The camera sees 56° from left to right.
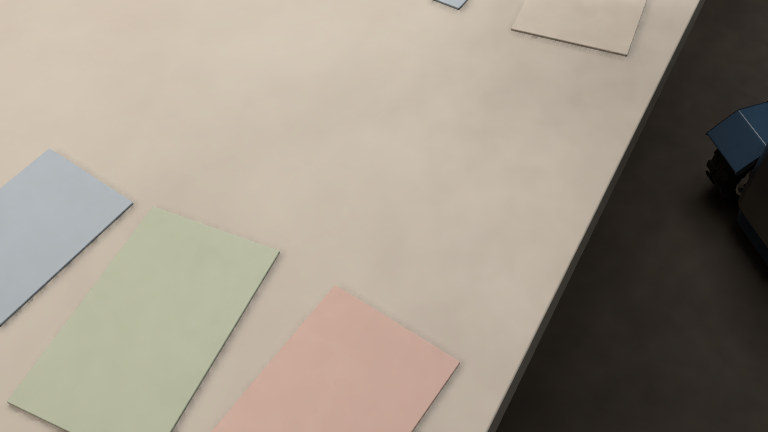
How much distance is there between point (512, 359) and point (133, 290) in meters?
0.285

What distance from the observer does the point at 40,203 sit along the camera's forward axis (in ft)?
1.969

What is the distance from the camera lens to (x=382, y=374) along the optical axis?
491 mm

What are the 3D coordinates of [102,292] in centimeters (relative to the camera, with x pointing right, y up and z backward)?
(-21.3, -5.8, -54.5)

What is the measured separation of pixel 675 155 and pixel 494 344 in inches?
46.05

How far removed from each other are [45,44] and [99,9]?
6.7 cm

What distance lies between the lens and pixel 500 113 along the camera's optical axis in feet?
2.054

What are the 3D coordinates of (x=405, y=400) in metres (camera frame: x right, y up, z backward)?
(0.014, -0.123, -0.480)

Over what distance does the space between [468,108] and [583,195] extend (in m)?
0.130

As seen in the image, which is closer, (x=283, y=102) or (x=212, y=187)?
(x=212, y=187)

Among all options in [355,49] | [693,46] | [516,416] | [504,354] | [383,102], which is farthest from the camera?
[693,46]

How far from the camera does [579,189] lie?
22.56 inches

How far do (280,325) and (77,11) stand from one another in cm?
44.4

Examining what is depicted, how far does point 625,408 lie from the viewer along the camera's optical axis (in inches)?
47.84

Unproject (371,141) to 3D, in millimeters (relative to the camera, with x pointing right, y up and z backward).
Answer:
(-11, 64, -618)

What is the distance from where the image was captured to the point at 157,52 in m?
0.704

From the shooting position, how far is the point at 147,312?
20.97 inches

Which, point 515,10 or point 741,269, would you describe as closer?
point 515,10

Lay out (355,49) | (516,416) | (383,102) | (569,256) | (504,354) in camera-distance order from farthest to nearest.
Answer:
(516,416) > (355,49) > (383,102) > (569,256) > (504,354)

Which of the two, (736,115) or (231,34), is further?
(736,115)

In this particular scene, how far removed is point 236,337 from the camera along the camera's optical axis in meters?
0.519

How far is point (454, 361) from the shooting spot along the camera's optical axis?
49.3 cm

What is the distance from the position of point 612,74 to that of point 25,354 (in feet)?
1.742
